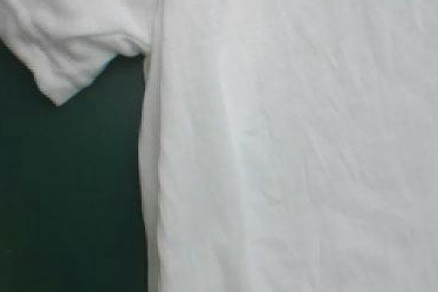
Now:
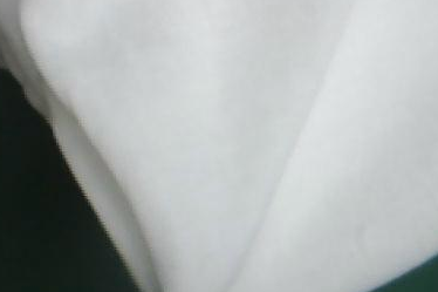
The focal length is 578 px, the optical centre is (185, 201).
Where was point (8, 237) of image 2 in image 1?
out of view
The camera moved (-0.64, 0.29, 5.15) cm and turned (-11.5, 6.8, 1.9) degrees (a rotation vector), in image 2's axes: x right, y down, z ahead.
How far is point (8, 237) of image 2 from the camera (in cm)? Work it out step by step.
Match in image 1: out of view, so can't triangulate
Depth by eye: about 18.5 cm
